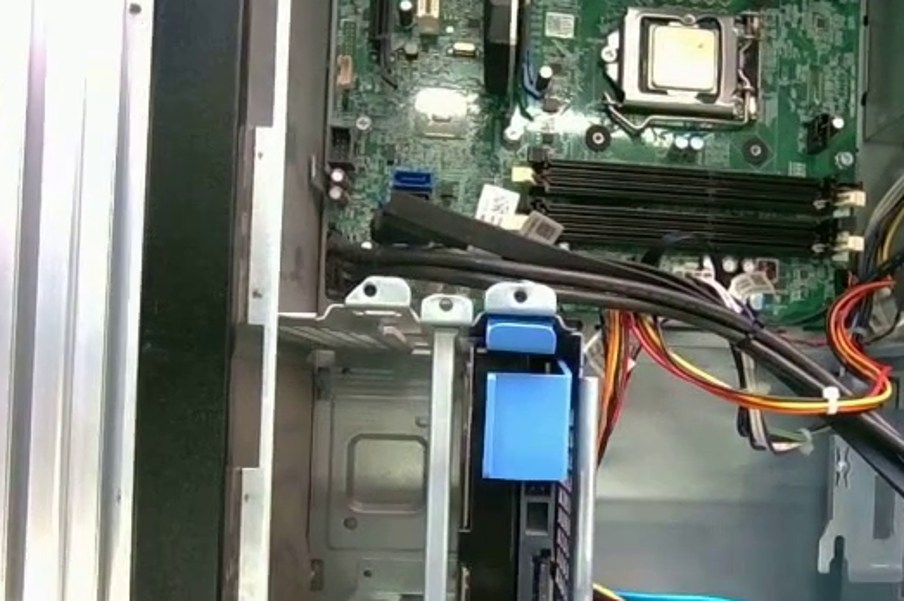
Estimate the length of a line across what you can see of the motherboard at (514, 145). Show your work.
Real size ≈ 24.6 cm
Opposite edges: (327, 145), (856, 145)
Size in the image = 856 − 327 = 529 px
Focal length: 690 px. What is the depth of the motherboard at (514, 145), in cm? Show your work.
Depth = focal length × real size ÷ size in the image = 690 × 24.6 ÷ 529 = 32.1 cm
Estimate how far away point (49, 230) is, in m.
0.31
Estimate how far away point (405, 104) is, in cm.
30.3
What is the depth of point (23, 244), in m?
0.30
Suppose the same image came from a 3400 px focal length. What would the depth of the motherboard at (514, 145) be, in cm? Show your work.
Depth = focal length × real size ÷ size in the image = 3400 × 24.6 ÷ 529 = 158.1 cm
